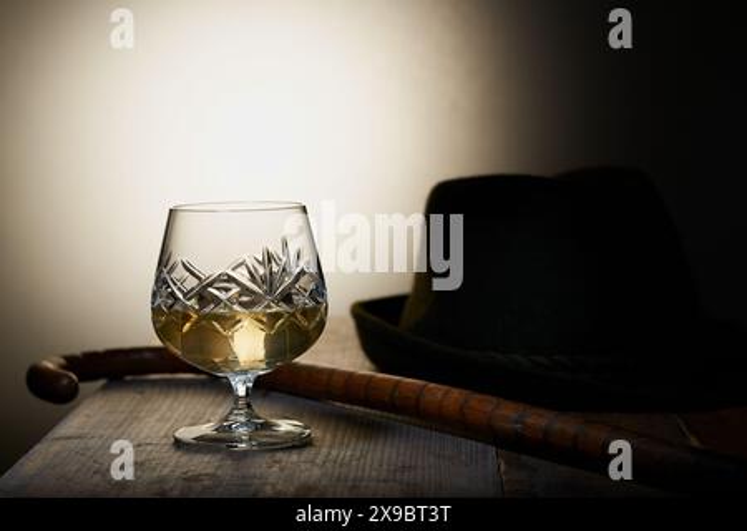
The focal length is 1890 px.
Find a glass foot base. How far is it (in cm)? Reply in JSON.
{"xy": [246, 435], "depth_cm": 95.4}
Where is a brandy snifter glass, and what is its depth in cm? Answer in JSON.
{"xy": [239, 306], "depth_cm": 95.5}
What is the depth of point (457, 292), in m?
1.132
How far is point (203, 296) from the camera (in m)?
0.956
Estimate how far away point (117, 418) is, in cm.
101.8
